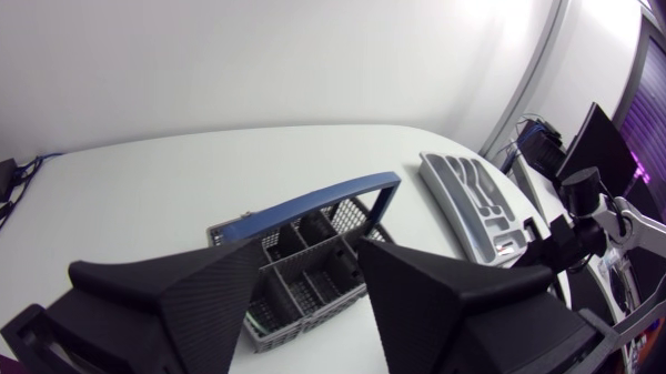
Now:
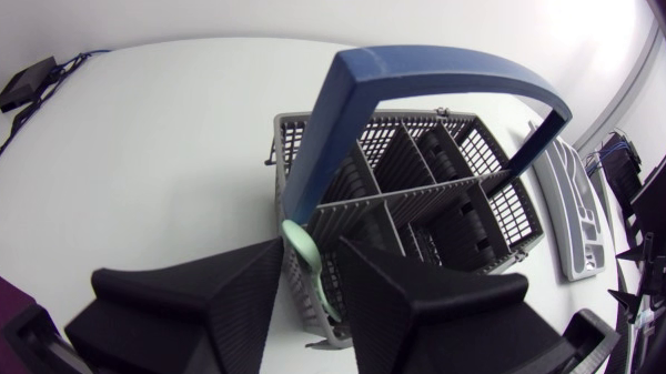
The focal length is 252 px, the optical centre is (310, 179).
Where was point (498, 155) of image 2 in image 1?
[363, 211]
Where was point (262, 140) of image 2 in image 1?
[202, 229]
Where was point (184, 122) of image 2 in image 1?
[144, 222]
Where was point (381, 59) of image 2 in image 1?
[238, 231]
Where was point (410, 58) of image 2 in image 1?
[248, 226]
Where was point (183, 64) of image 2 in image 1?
[130, 169]
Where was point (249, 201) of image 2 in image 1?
hidden
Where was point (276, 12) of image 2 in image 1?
[195, 111]
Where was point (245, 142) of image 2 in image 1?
[191, 232]
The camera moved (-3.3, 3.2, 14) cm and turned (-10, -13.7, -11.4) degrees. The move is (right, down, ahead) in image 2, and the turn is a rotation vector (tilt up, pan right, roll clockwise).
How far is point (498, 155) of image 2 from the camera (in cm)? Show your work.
In image 1: (363, 211)
Lens distortion: too large to triangulate
Depth ≈ 19.9 cm
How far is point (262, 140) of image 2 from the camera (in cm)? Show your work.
In image 1: (202, 229)
Lens distortion: too large to triangulate
Depth ≈ 30.9 cm
